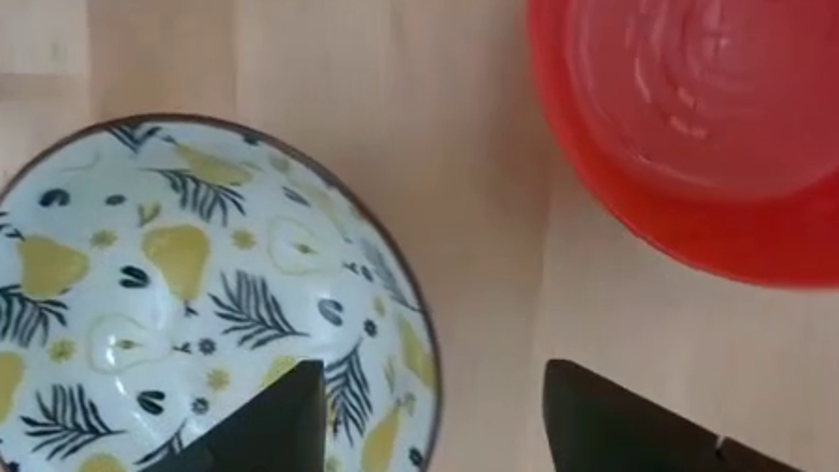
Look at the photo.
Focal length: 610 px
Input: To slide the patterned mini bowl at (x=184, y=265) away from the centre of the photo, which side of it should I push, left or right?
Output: right
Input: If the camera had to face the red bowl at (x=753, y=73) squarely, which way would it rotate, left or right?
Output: right
